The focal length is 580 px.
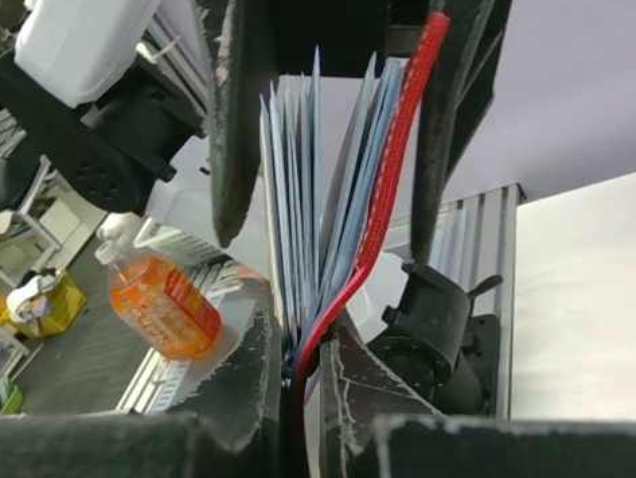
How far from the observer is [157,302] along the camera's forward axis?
756 mm

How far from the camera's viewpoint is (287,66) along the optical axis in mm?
199

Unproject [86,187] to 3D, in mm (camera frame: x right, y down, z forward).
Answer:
(-163, -36, 407)

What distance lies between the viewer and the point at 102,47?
341 millimetres

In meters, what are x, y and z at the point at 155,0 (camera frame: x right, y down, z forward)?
(-0.094, -0.138, 0.335)

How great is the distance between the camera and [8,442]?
0.033 metres

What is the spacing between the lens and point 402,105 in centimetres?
12.2

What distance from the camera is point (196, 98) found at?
731 millimetres

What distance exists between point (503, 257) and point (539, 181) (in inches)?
5.38

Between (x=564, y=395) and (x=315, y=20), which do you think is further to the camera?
(x=564, y=395)

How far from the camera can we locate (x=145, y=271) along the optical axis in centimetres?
76.4

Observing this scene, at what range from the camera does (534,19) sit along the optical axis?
1.921 feet

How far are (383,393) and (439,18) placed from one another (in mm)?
93

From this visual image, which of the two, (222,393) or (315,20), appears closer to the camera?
(222,393)

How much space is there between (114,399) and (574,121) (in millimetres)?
2324

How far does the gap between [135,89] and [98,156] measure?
63 mm

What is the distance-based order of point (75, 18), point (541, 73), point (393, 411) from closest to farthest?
point (393, 411), point (75, 18), point (541, 73)

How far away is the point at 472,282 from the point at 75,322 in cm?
324.2

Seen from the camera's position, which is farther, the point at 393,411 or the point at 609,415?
the point at 609,415

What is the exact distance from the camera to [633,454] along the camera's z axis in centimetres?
3.3

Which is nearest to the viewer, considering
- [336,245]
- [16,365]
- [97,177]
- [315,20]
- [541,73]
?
[336,245]

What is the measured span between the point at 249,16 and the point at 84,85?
0.246 meters

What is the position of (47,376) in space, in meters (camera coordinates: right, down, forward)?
(-1.444, 0.733, 3.065)
